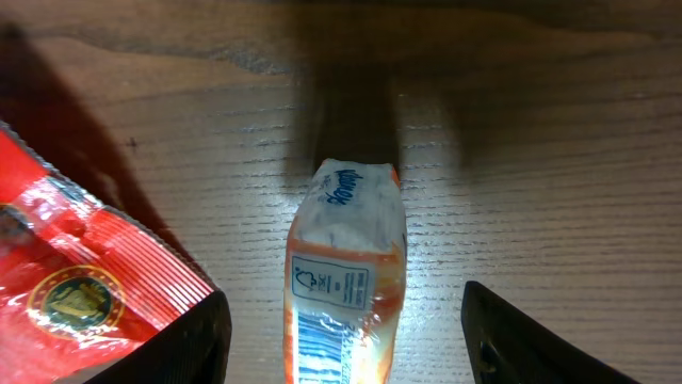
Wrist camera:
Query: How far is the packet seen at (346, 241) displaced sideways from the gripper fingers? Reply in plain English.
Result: The lateral move that lines the hand up with the packet seen at (346, 241) is 0.2 centimetres to the right.
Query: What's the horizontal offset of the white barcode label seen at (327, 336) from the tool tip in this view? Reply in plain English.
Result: The horizontal offset in the image from the tool tip to the white barcode label seen at (327, 336) is 0.2 centimetres to the left.
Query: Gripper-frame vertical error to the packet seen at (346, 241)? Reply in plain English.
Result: In the wrist view, the vertical jog that puts the tool tip in line with the packet seen at (346, 241) is 2.9 centimetres up.
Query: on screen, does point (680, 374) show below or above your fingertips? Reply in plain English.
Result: Point (680, 374) appears below the fingertips in the picture.
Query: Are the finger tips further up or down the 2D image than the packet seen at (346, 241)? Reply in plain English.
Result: In the 2D image, the finger tips appear further down.
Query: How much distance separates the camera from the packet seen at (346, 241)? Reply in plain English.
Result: Along the camera's viewing axis, the packet seen at (346, 241) is 7.6 centimetres out.
